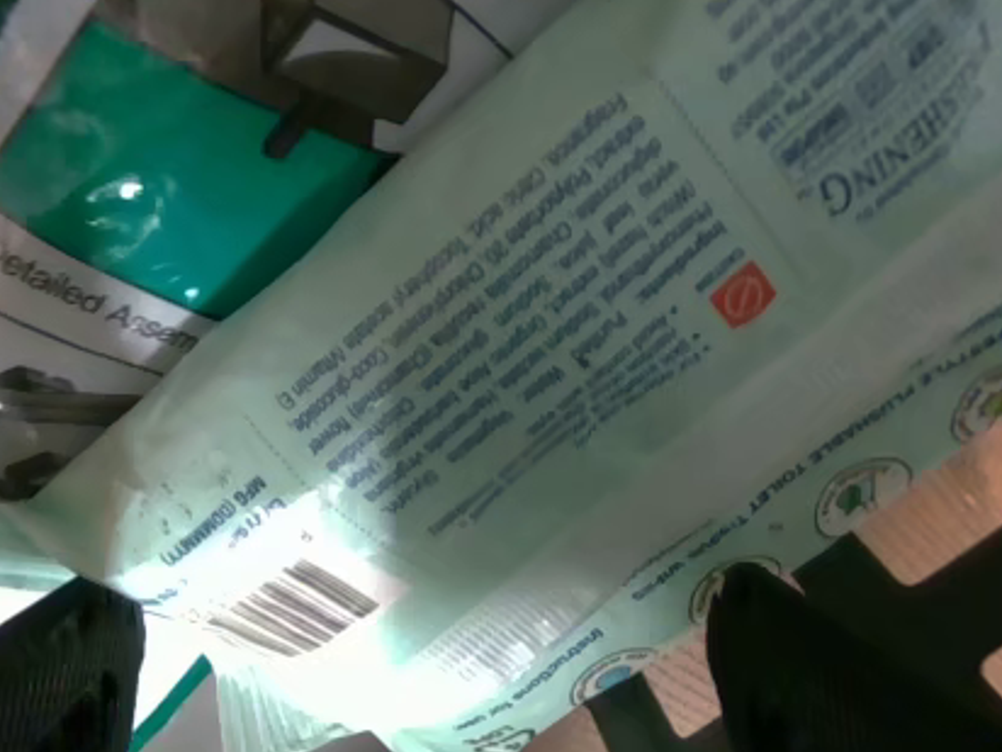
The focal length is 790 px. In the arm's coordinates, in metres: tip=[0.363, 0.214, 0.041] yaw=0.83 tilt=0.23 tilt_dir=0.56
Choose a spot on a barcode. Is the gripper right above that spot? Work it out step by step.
Barcode: pixel (300, 612)
Spot straight below the gripper: (414, 603)
Error right in the image ≈ -0.013 m
Error up in the image ≈ 0.010 m
Image right, in the arm's axes = (cos(yaw), sin(yaw)) = (cos(0.83), sin(0.83)) = (0.675, 0.738)
Image up, in the arm's axes = (-sin(yaw), cos(yaw)) = (-0.738, 0.675)
Move = error right × image right + error up × image up = -0.013 × (0.675, 0.738) + 0.010 × (-0.738, 0.675) = (-0.016, -0.003) m
Target = tip + move = (0.363, 0.214) + (-0.016, -0.003) = (0.347, 0.211) m
Length of the move = √((-0.016)² + (-0.003)²) = 0.016 m
Lined up (within 0.02 m)? 0.016 < 0.02, so yes
